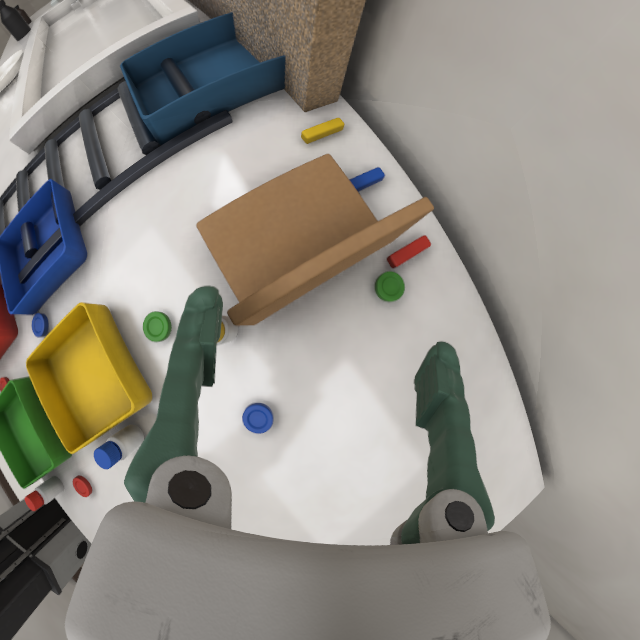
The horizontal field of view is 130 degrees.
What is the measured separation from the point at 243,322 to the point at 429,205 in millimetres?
132

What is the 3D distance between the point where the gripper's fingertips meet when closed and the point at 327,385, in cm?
14.9

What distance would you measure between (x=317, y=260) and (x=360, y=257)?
0.201ft

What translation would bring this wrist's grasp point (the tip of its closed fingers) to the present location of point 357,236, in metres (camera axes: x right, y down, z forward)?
(0.018, -0.056, 0.016)

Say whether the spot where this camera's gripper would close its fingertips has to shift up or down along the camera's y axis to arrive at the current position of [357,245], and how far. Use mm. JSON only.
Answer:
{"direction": "up", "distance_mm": 51}

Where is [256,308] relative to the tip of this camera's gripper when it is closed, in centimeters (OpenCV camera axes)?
(-3.6, -1.5, 0.9)

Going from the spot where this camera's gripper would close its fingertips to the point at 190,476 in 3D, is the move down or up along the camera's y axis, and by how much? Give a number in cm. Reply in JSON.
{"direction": "down", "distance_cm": 2.4}

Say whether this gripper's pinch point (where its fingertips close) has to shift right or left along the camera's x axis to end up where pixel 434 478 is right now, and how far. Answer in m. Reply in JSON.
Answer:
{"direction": "right", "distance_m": 0.035}

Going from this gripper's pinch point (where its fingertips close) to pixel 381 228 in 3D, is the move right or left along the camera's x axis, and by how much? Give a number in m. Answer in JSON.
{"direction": "right", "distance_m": 0.032}

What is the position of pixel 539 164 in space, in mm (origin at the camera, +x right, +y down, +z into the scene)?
(172, -122, 150)

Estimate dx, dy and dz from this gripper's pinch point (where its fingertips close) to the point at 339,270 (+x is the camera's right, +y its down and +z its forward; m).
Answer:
(0.011, -0.045, 0.068)

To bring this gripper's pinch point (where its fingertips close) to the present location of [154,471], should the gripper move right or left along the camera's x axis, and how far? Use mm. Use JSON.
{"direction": "left", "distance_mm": 40}

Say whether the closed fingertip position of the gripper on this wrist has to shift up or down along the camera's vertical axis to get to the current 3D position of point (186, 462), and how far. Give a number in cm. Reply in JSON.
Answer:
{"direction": "down", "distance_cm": 2.2}

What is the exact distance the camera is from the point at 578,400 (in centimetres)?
21.9

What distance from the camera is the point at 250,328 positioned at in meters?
0.27

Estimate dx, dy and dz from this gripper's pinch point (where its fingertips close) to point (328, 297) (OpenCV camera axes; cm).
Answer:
(0.5, -3.1, 14.0)

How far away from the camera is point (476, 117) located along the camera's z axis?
0.17 meters

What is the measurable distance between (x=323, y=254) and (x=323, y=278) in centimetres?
4.0

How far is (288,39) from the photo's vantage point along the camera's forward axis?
0.19 m

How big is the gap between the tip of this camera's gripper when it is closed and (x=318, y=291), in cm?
14.4
